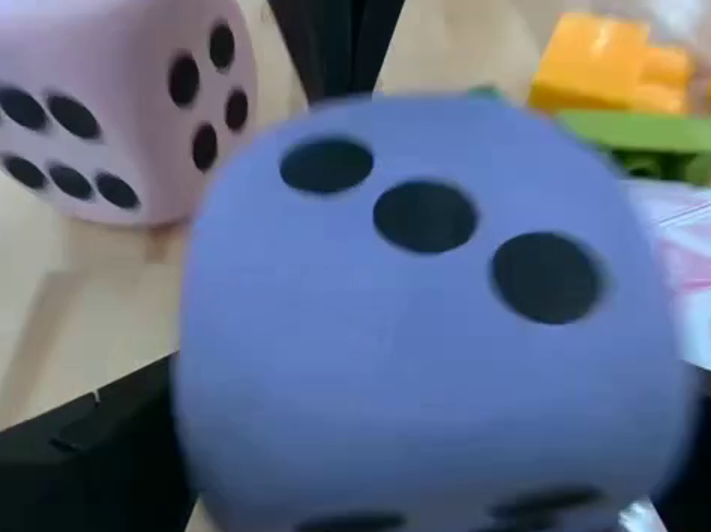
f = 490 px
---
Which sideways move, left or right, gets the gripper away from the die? right
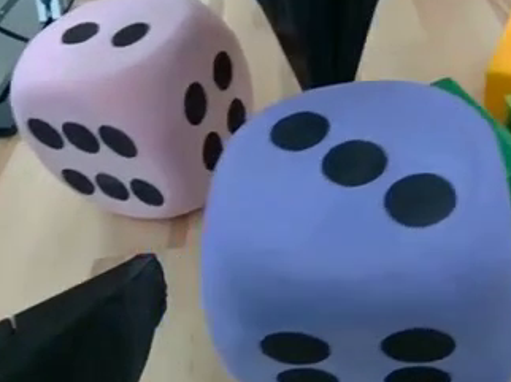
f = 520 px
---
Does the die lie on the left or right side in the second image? right
